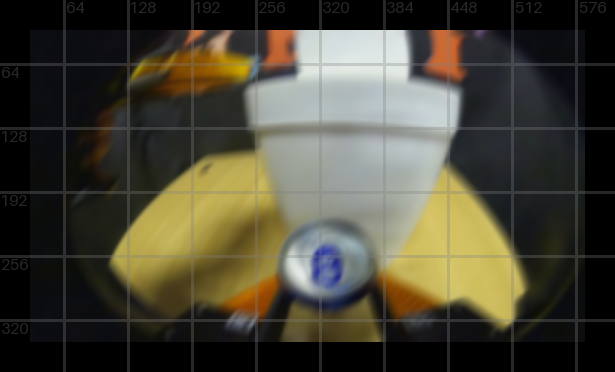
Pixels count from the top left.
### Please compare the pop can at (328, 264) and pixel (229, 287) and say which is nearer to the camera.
The pop can at (328, 264).

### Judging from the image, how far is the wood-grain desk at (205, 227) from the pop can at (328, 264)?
40.8 centimetres or so.

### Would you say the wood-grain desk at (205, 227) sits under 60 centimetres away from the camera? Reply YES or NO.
YES

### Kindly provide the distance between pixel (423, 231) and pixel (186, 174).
About 89.0 centimetres apart.

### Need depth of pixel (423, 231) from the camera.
Maybe 27.1 centimetres.

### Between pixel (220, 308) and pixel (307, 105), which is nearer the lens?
That's pixel (220, 308).

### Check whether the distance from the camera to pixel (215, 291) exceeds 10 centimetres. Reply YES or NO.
YES

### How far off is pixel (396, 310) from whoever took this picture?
Close to 6.7 centimetres.

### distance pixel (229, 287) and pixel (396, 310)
Looks like 28.7 centimetres.

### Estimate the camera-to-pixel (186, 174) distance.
Somewhere near 67.1 centimetres.

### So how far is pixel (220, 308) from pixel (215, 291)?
Around 23.9 centimetres, point to point.

